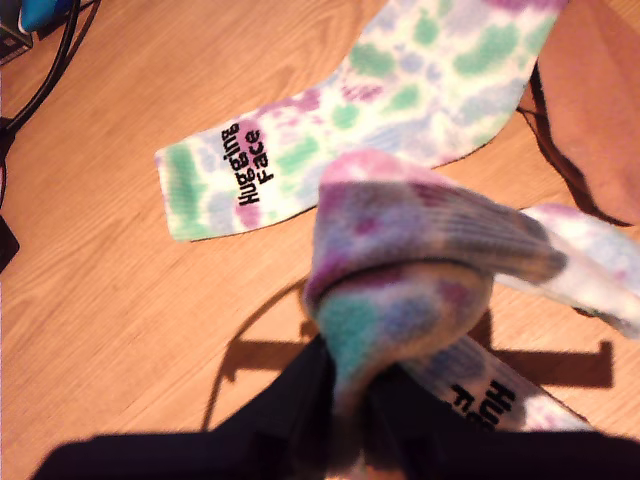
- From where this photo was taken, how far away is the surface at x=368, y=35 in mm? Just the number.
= 232
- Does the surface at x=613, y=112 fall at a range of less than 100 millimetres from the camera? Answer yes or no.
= No
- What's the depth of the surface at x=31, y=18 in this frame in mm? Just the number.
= 326
